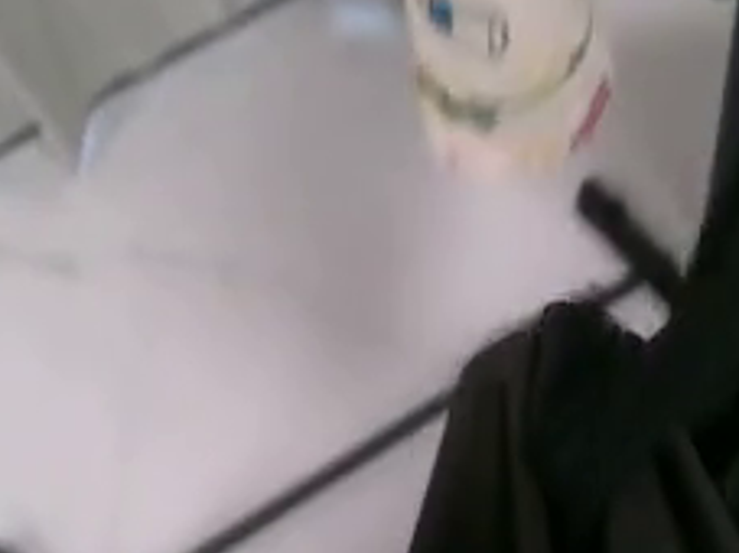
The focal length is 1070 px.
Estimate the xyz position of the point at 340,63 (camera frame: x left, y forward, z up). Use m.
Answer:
(0.031, 1.309, 0.252)

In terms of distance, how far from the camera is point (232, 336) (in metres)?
1.119

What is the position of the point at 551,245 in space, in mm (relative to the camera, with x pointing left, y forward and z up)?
(-196, 1124, 31)

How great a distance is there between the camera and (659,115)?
1199 millimetres

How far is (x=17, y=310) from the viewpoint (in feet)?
3.865

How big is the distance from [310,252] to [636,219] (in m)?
0.351

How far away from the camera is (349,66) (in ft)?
4.287

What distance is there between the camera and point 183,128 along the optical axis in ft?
4.223

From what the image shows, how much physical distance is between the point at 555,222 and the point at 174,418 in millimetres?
449

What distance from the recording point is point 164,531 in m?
1.010

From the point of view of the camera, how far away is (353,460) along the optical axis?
3.332 ft

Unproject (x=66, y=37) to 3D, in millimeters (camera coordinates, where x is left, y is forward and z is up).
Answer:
(335, 1253, 264)

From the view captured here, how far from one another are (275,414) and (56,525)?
0.235 meters

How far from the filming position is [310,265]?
1.155m

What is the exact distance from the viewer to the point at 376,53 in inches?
51.65
